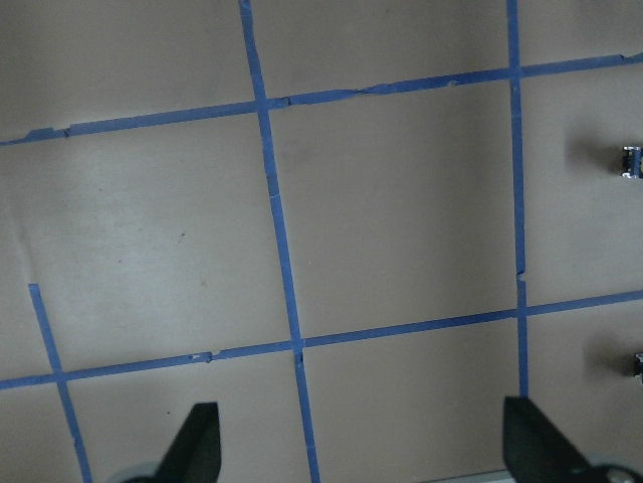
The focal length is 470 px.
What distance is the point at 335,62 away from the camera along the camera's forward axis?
0.427 meters

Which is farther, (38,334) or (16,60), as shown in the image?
(38,334)

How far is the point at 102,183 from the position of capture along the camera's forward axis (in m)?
0.440

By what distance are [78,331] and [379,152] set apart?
0.349 meters

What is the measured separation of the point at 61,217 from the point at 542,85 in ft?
1.551

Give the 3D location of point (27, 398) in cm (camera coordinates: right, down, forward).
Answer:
(-30.9, 16.4, 48.5)

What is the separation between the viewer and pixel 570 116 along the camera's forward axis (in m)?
0.449

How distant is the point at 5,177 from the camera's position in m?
0.434

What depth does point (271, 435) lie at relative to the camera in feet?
1.678

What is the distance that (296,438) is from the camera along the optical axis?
1.686 ft

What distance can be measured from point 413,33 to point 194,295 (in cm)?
32.5

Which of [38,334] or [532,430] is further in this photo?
[38,334]

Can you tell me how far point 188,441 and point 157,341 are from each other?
0.386 m

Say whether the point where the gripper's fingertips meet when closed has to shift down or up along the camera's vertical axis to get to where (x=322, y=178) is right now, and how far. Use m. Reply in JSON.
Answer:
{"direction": "up", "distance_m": 0.118}

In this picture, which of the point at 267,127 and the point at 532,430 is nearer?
the point at 532,430

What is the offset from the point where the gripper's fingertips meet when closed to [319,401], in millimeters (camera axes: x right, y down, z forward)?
(-16, 116, 345)

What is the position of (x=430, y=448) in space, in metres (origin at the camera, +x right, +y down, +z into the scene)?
(0.120, 0.233, 0.526)

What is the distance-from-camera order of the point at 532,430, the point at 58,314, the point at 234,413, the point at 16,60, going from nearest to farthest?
the point at 532,430 → the point at 16,60 → the point at 58,314 → the point at 234,413

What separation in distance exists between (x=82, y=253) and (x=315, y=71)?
28.2 centimetres

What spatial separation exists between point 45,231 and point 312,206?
10.13 inches

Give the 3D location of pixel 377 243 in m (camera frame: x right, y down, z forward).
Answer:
(0.054, 0.001, 0.468)

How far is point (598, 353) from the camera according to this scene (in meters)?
0.509

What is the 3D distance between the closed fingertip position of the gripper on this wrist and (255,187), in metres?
0.318

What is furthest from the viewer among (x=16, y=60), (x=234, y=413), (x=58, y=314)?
(x=234, y=413)

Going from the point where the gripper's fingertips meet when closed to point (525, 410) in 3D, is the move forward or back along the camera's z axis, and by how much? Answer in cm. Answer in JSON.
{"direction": "back", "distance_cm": 2.8}

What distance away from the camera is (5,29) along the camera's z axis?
40.5cm

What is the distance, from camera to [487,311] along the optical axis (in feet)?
1.612
